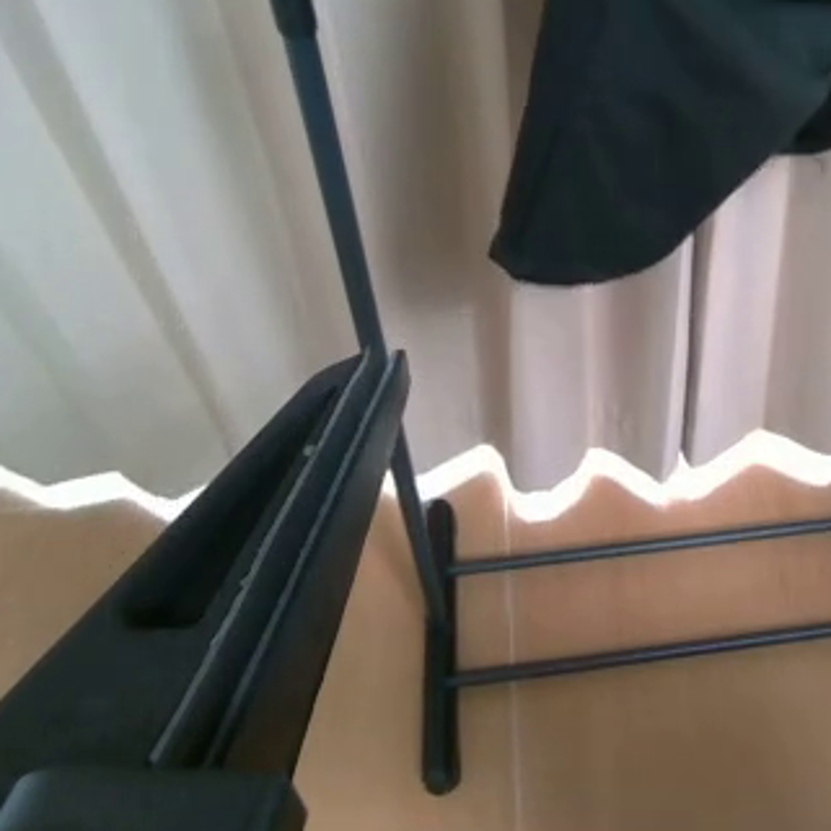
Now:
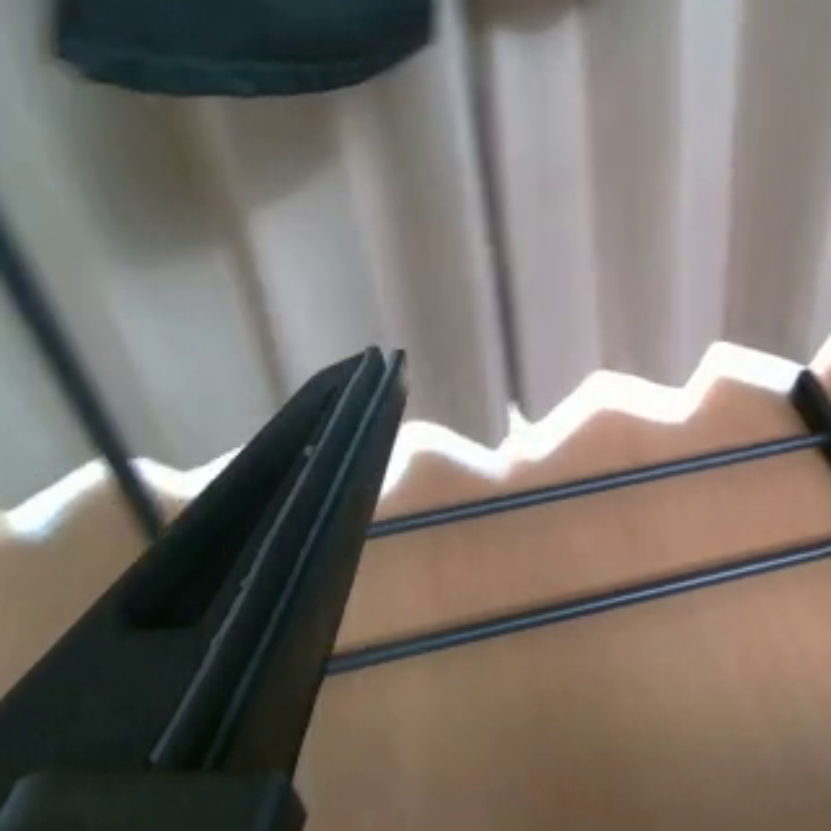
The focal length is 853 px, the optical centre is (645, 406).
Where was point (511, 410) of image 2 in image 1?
[679, 455]
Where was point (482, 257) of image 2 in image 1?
[683, 339]
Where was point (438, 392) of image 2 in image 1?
[623, 430]
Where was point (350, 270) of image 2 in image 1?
[570, 339]
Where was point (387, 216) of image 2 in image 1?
[606, 297]
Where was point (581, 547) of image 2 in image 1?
[737, 588]
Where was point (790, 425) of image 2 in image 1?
out of view
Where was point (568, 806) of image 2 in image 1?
[728, 811]
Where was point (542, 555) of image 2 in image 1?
[704, 591]
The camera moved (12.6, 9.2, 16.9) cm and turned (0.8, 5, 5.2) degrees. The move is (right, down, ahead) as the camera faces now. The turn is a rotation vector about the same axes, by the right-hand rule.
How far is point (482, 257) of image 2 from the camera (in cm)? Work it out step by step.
Match in image 1: (683, 339)
Lens distortion: small
With the camera's turn undone = (683, 339) rotated by (-0.8, -5, -5.2) degrees = (603, 351)
Disparity in x = 603 - 482 = 121 px
Pixels from centre = 603 - 645 = -42 px
Depth = (focal length · move right - pixels from centre · move ahead) / disparity = (853 · 12.6 - (-42) · 16.9) / 121 = (10747.8 - (-709.8)) / 121 = 11457.6 / 121 = 94.7 cm
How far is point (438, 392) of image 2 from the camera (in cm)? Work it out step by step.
Match in image 1: (623, 430)
Lens distortion: small
With the camera's turn undone = (623, 430) rotated by (-0.8, -5, -5.2) degrees = (551, 447)
Disparity in x = 551 - 438 = 113 px
Pixels from centre = 551 - 645 = -94 px
Depth = (focal length · move right - pixels from centre · move ahead) / disparity = (853 · 12.6 - (-94) · 16.9) / 113 = (10747.8 - (-1588.6)) / 113 = 12336.4 / 113 = 109.2 cm
